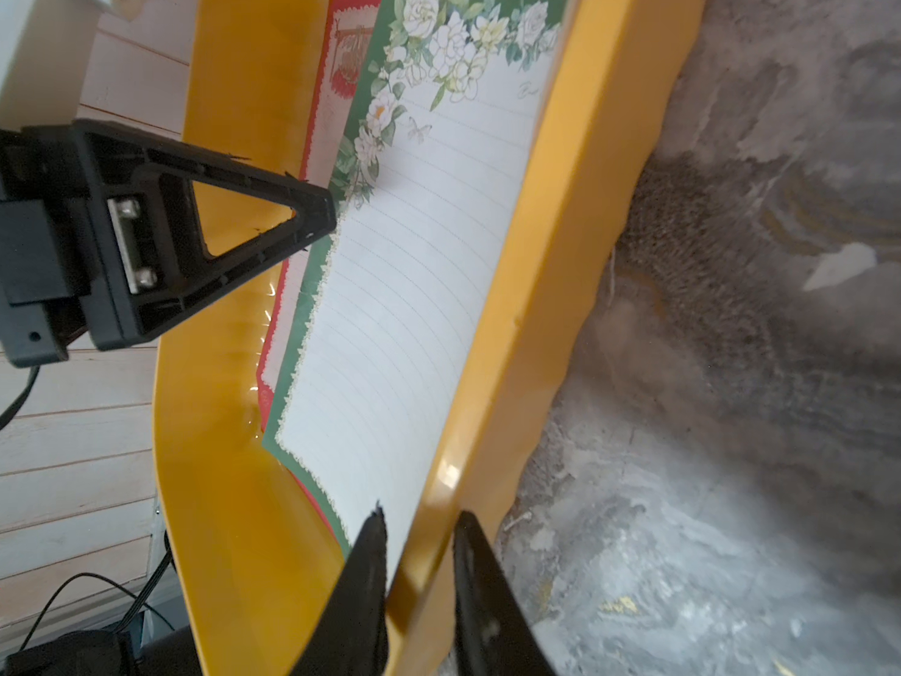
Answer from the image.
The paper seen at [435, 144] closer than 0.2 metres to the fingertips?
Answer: Yes.
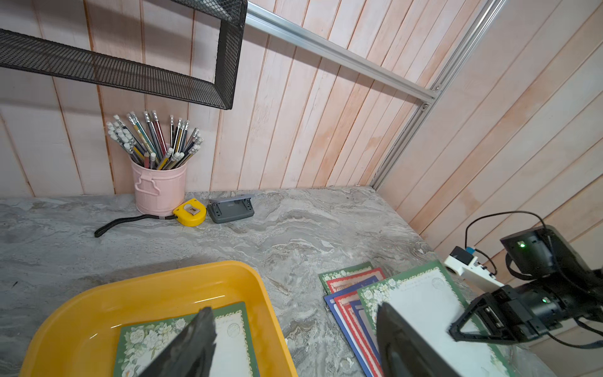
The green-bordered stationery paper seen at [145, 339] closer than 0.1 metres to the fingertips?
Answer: No.
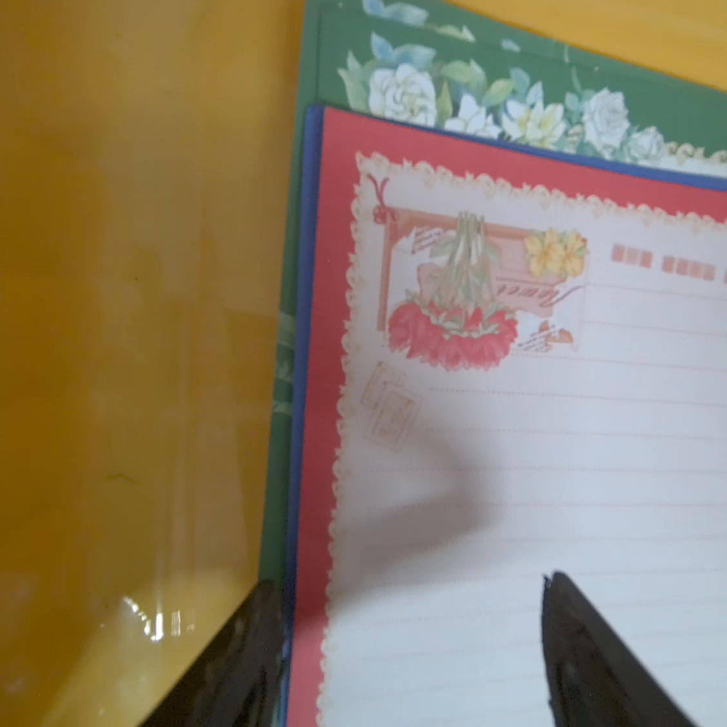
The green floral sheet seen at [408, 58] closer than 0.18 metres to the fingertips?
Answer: Yes.
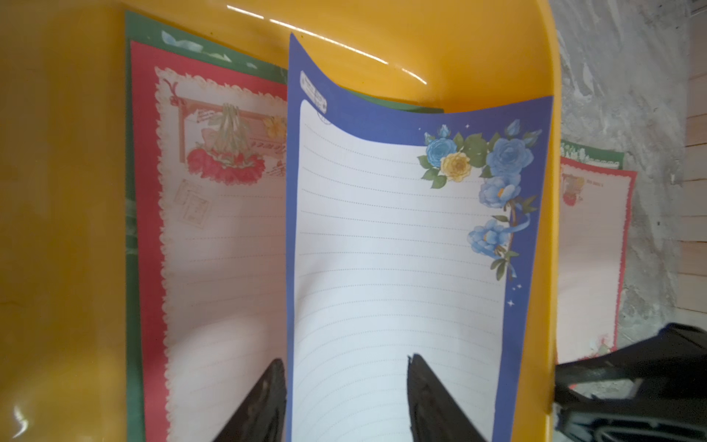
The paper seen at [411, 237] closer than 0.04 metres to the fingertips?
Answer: No.
